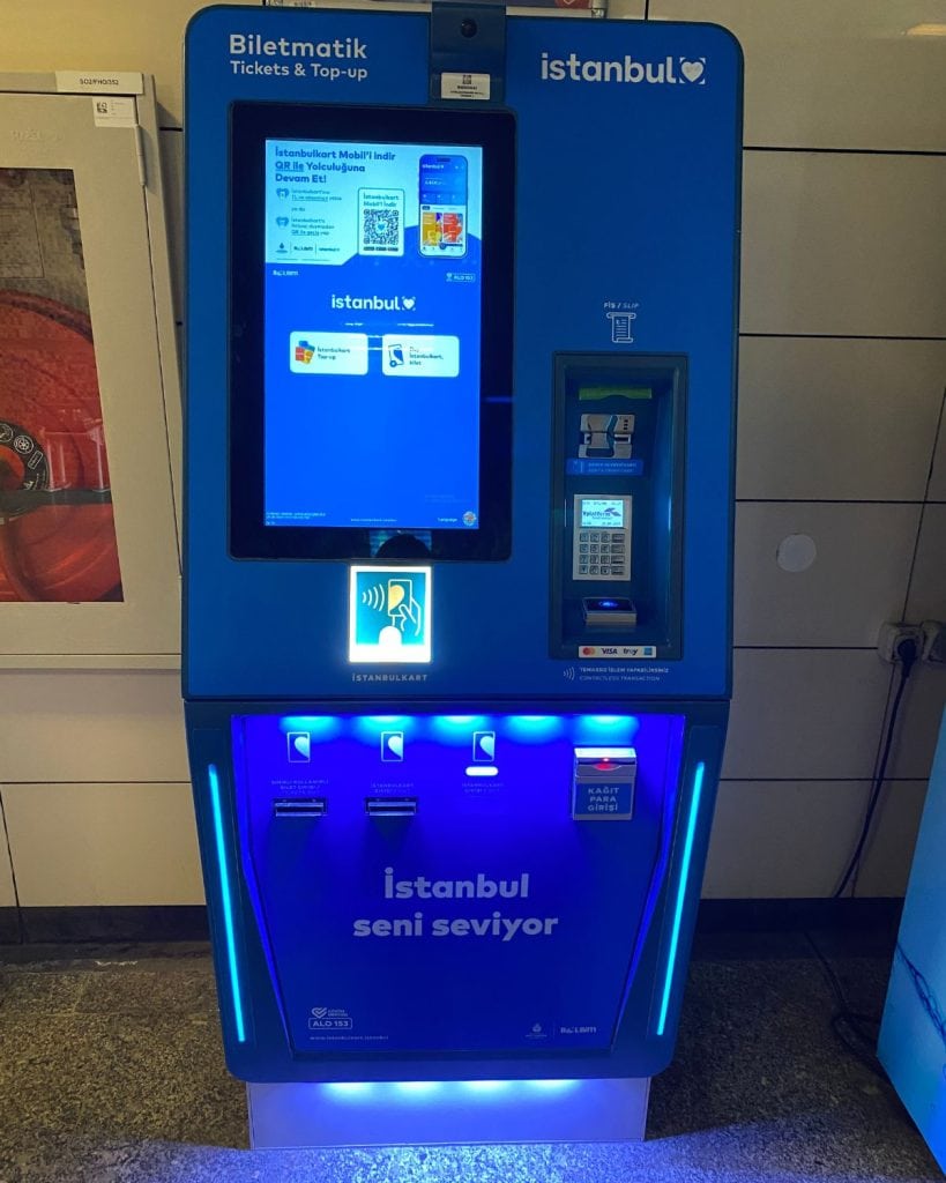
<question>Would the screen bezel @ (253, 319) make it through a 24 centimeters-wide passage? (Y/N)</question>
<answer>N</answer>
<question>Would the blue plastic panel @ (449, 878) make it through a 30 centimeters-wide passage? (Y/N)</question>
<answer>N</answer>
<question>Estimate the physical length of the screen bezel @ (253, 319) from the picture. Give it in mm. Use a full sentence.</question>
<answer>At its longest, the screen bezel @ (253, 319) measures roughly 656 millimeters.</answer>
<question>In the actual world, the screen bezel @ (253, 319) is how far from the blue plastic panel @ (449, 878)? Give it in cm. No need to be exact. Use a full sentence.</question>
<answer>The actual distance between the screen bezel @ (253, 319) and the blue plastic panel @ (449, 878) is close to 94 centimeters.</answer>
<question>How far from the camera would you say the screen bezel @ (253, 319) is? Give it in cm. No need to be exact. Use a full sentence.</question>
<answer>The camera is separated from the screen bezel @ (253, 319) by 157 centimeters.</answer>
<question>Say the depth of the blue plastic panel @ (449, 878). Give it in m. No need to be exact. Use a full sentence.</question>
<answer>The range from the camera to the blue plastic panel @ (449, 878) is 1.80 meters.</answer>
